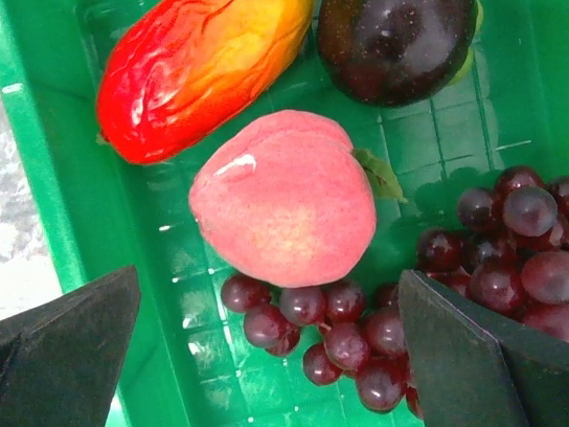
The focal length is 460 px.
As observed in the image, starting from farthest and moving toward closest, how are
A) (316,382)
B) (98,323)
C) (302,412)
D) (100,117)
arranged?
1. (302,412)
2. (316,382)
3. (100,117)
4. (98,323)

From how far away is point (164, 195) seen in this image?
0.227 meters

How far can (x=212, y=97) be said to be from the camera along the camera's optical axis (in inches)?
7.15

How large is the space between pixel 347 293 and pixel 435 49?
0.351 feet

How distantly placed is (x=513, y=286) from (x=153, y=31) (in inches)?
6.84

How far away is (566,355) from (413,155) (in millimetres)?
166

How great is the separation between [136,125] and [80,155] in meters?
0.027

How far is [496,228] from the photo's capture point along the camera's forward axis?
198mm

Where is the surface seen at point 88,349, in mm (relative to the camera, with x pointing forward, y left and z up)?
(110, 48, -33)

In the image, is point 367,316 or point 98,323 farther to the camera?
point 367,316

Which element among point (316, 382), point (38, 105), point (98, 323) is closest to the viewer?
point (98, 323)

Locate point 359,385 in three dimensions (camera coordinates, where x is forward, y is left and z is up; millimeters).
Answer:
(192, -32, -74)

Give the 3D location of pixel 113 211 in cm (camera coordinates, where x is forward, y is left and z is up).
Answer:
(20.7, 7.8, 0.1)

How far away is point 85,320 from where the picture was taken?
0.108m

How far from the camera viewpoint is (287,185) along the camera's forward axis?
0.161 meters

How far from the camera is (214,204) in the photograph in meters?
0.173

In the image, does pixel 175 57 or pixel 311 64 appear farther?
pixel 311 64

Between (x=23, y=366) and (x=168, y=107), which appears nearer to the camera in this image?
(x=23, y=366)

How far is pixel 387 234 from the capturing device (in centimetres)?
23.4

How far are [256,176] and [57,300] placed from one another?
79 mm

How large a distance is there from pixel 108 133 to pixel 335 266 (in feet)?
0.350

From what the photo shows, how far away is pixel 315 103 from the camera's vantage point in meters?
0.226

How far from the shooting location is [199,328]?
23.7cm
